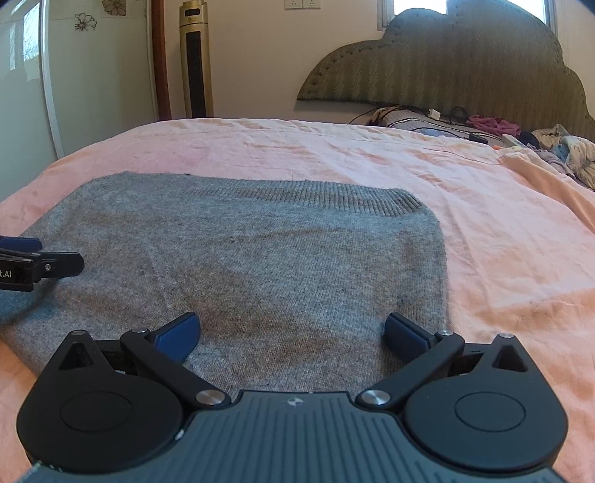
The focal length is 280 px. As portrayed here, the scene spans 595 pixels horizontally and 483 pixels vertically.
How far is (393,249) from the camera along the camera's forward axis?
0.195 m

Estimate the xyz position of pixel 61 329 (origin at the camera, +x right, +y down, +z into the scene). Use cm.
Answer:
(-15.9, 5.8, 13.3)

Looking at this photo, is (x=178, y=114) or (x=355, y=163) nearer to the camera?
(x=355, y=163)

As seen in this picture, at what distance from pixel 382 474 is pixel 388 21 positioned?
151.2 cm

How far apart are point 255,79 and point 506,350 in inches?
57.08

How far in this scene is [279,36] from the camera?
3.567 feet

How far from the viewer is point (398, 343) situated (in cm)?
11.7

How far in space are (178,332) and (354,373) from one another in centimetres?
8.5

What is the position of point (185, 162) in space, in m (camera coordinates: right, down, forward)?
(-0.174, -0.124, 0.402)

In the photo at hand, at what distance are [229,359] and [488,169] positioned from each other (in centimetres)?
49.3

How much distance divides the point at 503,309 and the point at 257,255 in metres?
0.175

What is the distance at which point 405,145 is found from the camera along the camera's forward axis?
0.471 m

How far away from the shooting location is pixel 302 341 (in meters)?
0.141

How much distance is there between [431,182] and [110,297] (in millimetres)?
370

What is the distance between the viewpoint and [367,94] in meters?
1.179

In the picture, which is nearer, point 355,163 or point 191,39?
point 355,163

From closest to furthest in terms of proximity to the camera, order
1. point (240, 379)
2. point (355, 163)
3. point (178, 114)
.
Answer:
point (240, 379) → point (355, 163) → point (178, 114)

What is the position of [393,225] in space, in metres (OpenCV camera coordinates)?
(0.079, -0.013, 0.222)

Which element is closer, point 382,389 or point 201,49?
point 382,389

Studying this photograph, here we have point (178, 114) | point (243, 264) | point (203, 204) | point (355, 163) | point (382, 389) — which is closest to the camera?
point (382, 389)

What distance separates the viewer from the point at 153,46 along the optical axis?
1104mm

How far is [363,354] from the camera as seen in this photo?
0.134 metres

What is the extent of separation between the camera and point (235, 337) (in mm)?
143
